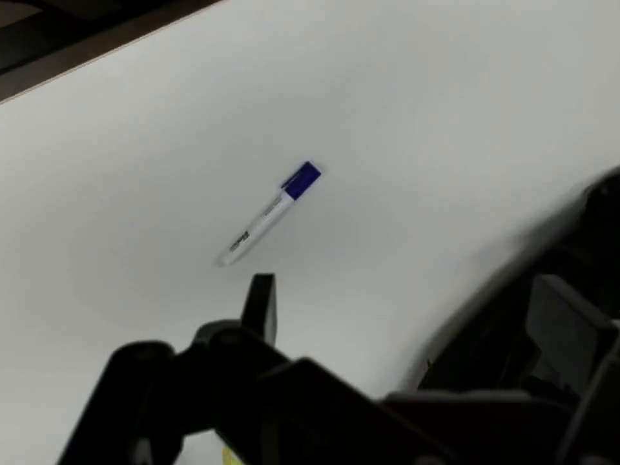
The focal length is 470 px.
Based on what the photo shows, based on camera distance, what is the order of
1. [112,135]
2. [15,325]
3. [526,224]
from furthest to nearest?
1. [526,224]
2. [15,325]
3. [112,135]

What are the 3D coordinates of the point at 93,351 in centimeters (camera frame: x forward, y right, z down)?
(49.1, -22.3, 12.3)

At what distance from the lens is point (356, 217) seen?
1.654ft

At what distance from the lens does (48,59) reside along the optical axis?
107.8 cm

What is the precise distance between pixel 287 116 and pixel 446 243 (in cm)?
23.0

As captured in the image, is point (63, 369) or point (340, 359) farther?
point (340, 359)

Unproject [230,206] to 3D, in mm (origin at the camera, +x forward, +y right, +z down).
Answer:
(472, -79, -26)

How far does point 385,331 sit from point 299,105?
0.913ft

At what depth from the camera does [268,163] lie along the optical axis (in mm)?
466

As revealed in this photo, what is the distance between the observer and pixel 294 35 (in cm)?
43.5

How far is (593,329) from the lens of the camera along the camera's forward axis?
12.4 cm

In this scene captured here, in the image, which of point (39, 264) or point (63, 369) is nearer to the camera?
point (39, 264)

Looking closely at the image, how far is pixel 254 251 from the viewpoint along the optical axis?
492 mm

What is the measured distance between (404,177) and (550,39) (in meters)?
0.206

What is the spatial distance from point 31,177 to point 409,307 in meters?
0.409

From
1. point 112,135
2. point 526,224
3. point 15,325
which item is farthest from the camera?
point 526,224

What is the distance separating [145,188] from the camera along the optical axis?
451 mm

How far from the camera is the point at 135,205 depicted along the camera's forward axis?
0.454 metres

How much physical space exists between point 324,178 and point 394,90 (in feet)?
0.366

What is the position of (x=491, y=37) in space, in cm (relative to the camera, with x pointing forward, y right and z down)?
(47.3, 18.2, -19.6)

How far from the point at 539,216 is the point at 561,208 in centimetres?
3.0

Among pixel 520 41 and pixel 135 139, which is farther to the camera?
pixel 520 41

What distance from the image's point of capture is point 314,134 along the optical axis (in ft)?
1.534
